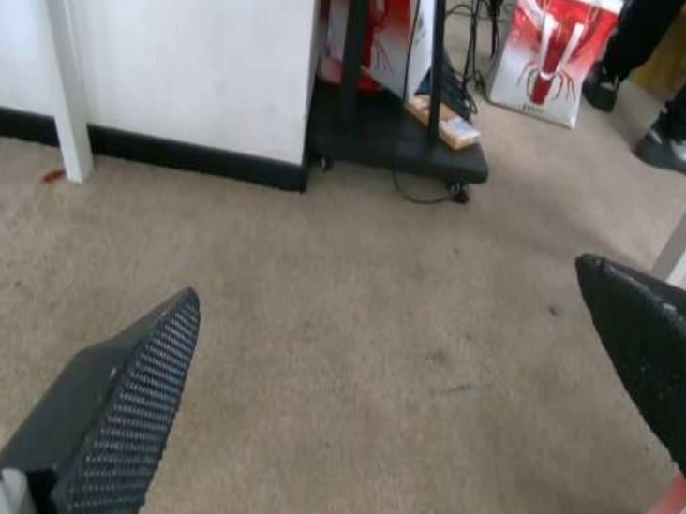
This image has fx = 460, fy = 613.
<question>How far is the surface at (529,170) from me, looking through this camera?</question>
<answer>around 1.205 m</answer>
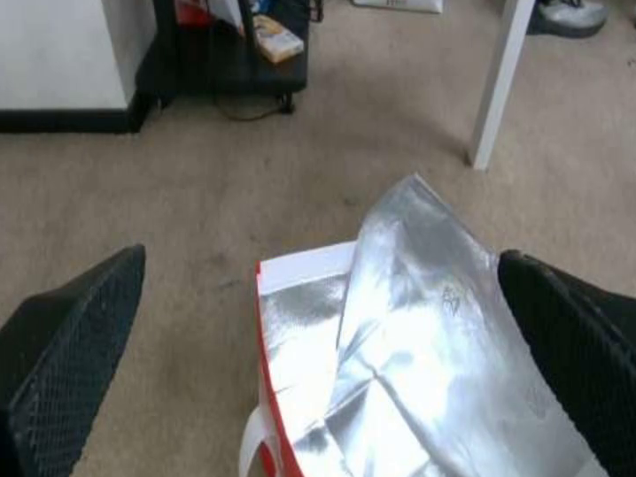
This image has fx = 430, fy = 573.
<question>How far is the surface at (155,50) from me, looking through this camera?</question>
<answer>around 1.062 m</answer>
